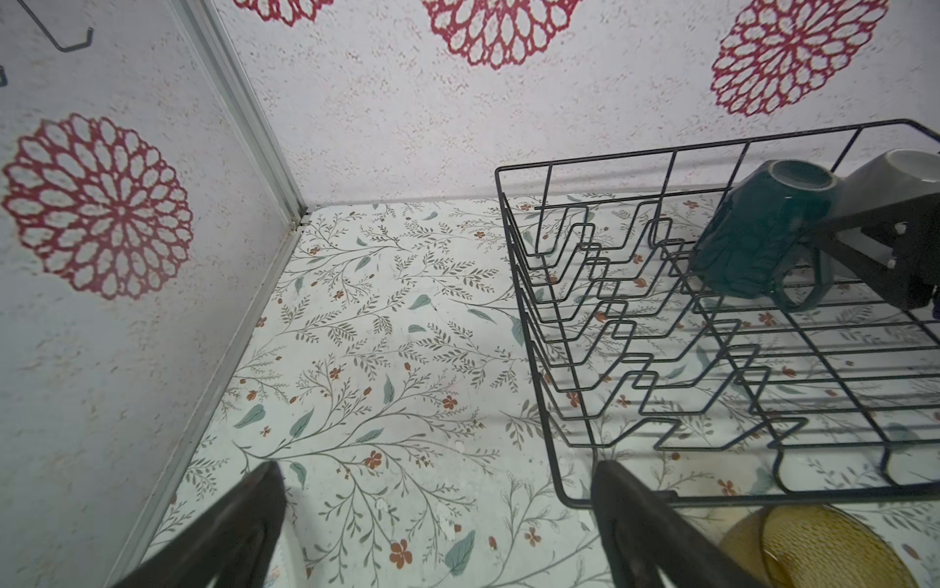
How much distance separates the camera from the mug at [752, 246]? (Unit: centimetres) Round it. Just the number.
31
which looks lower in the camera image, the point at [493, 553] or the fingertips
the point at [493, 553]
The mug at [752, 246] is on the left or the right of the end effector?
right
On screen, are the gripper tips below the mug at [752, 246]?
yes
